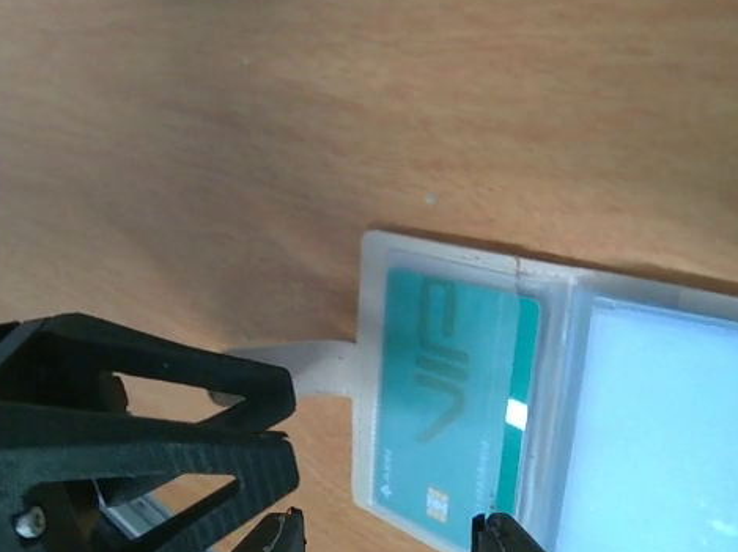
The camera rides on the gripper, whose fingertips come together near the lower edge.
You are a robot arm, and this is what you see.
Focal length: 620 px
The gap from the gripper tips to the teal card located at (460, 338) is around 9.8 cm.
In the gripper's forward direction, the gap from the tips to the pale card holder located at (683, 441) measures 4.8 cm.
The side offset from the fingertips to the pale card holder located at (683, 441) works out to 7.0 cm to the right.
